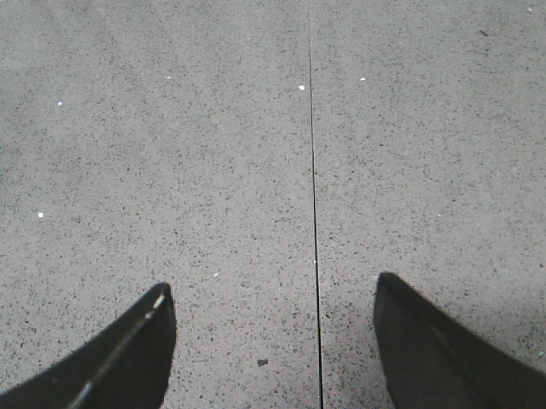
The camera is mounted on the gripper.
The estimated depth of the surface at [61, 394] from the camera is 6.6 centimetres.
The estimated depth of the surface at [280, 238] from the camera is 33.8 centimetres.
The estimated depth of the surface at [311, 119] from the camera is 39.3 centimetres.
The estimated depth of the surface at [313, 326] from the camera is 29.8 centimetres.
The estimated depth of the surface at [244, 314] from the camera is 31.2 centimetres.
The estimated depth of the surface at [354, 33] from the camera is 43.9 centimetres.
